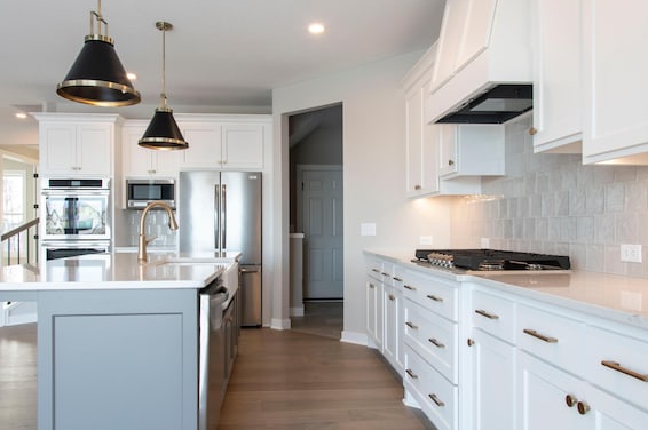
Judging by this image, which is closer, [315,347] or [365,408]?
[365,408]

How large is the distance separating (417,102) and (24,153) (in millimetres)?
8455

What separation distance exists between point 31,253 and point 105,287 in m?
8.90

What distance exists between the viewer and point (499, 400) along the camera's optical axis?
1806 millimetres

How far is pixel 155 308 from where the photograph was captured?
1.98 meters

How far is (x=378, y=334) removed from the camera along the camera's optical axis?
3.88m

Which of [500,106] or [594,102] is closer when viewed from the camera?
[594,102]

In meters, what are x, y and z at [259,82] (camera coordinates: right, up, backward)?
(-0.72, 1.46, -5.27)

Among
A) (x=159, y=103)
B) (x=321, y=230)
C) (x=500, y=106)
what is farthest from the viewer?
(x=321, y=230)

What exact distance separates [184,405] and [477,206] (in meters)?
2.49

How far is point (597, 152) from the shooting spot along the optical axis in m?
1.68

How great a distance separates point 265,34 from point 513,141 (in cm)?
220

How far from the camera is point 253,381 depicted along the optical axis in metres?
3.43

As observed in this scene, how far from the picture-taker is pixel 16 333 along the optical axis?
16.4ft

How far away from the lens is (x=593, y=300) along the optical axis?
133cm

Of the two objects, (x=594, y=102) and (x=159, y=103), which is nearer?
(x=594, y=102)

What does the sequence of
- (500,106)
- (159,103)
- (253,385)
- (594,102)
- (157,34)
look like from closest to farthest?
(594,102) < (500,106) < (253,385) < (157,34) < (159,103)

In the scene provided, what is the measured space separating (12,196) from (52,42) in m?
7.46

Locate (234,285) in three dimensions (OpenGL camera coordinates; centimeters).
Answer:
(-65, -51, -340)

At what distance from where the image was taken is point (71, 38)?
3.99m

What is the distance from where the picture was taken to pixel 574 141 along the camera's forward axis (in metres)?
1.84

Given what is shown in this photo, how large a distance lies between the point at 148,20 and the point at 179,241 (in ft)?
8.12

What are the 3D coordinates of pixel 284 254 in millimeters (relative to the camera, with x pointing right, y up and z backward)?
(-454, -454, -5435)
